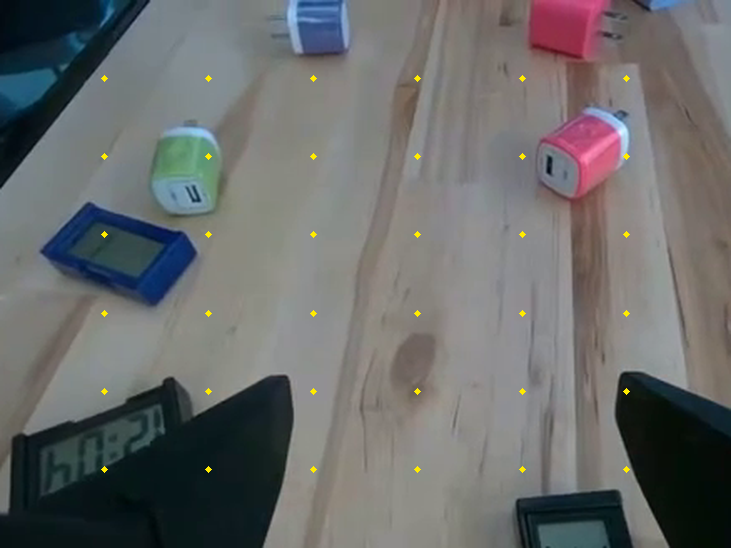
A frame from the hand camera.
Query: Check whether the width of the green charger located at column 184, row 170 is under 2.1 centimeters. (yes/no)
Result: No.
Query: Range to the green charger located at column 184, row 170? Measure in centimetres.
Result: 26.4 centimeters.
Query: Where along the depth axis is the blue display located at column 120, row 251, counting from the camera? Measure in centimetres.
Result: 25.6 centimeters.
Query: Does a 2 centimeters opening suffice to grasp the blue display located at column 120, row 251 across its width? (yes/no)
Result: No.
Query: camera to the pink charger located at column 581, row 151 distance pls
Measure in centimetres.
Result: 25.3 centimeters.
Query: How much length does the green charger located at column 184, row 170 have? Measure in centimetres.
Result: 4.7 centimeters.
